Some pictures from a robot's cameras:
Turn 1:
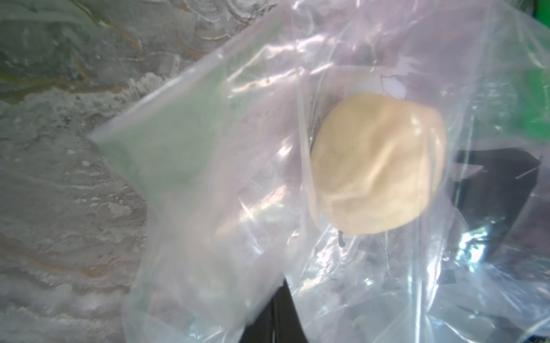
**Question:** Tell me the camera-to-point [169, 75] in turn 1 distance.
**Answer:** About 9.8 centimeters

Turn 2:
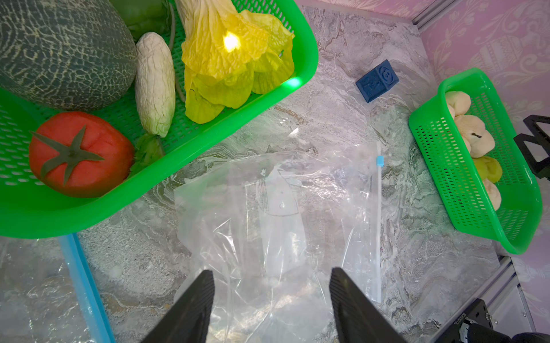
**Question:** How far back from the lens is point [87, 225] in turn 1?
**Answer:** About 9.8 centimeters

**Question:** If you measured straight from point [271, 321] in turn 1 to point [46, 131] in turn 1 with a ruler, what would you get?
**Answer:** About 11.8 centimeters

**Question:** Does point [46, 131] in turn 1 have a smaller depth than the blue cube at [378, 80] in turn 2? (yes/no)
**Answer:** Yes

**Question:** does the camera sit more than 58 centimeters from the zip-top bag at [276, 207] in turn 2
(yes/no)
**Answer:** No

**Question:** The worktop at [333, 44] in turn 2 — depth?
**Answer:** About 44.1 centimeters

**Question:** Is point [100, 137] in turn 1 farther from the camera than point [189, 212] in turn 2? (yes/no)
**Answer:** No

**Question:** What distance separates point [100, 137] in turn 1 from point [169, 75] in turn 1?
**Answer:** About 4.3 centimeters

